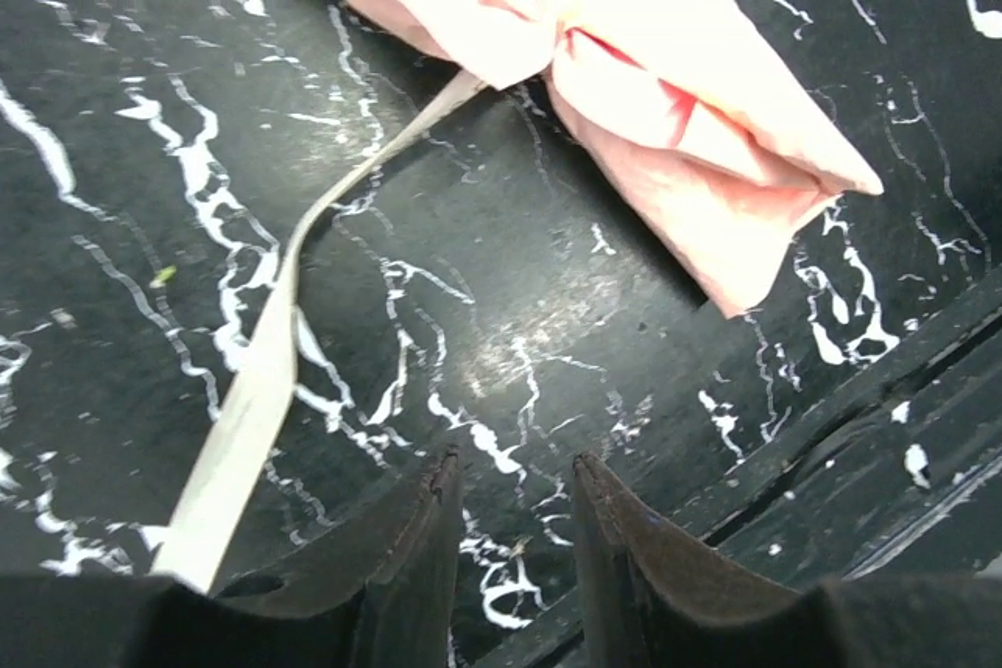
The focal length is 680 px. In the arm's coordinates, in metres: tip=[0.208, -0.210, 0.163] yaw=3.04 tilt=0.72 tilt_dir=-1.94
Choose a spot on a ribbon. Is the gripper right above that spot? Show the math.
Ribbon: at (262, 365)
Where the gripper would land: (442, 355)
Error right in the picture ≈ -0.074 m
Error up in the picture ≈ -0.002 m
Picture right, in the arm's axes = (cos(yaw), sin(yaw)) = (cos(3.04), sin(3.04)) = (-0.995, 0.101)
Picture up, in the arm's axes = (-sin(yaw), cos(yaw)) = (-0.101, -0.995)
Move = error right × picture right + error up × picture up = -0.074 × (-0.995, 0.101) + (-0.002) × (-0.101, -0.995) = (0.074, -0.005) m
New position = tip + move = (0.208, -0.210) + (0.074, -0.005) = (0.282, -0.215) m
Distance to move = √(0.074² + (-0.005)²) = 0.074 m
Lined up (within 0.02 m)? 0.074 ≥ 0.02, so no
